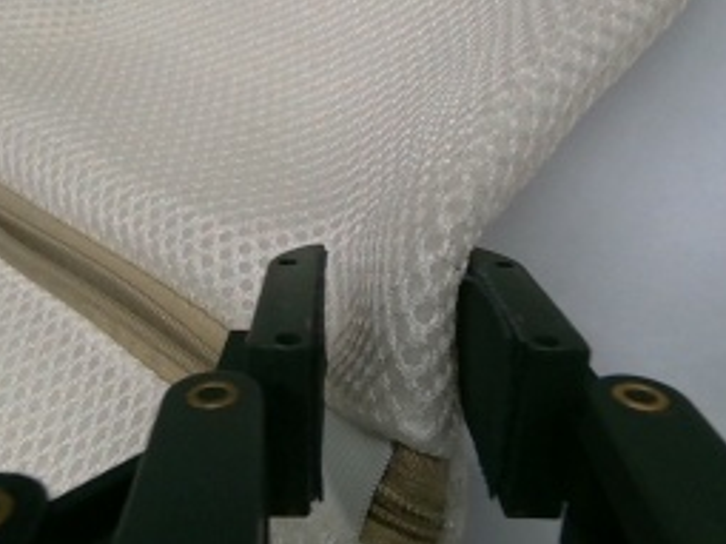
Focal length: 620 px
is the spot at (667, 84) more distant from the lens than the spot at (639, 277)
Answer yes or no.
yes
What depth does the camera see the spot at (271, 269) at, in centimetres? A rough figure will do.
10 cm
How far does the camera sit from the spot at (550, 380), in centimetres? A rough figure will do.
7 cm
